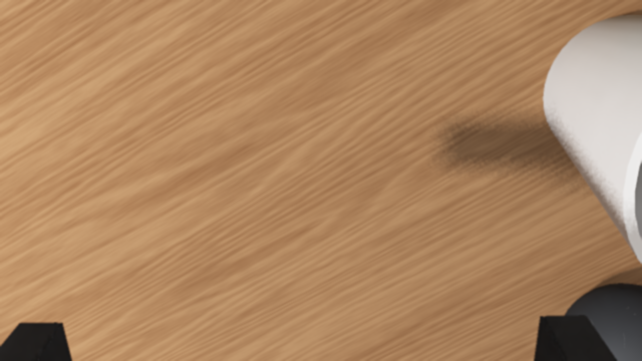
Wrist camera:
What's the approach distance from the fingertips to the ball at (615,317)? I need it in cm.
9.4 centimetres
How far off are the gripper fingertips from the point at (243,39)? I need it in cm.
13.9 centimetres
How far ahead of the fingertips, along the approach axis, is the point at (89,66)? I need it in cm.
12.6 centimetres
Left/right offset of the ball at (615,317) with respect to the end effector? I need it in cm.
Right: 12.2 centimetres
gripper pushed 9 centimetres where it points... still short of the point at (383,96)?
Yes
Which way is the point at (89,66), left or right of the gripper jaws?
Left
Shift needed to aim at the point at (383,96), excluding any forward motion? I need it in cm.
Right: 2.8 centimetres, then up: 2.0 centimetres
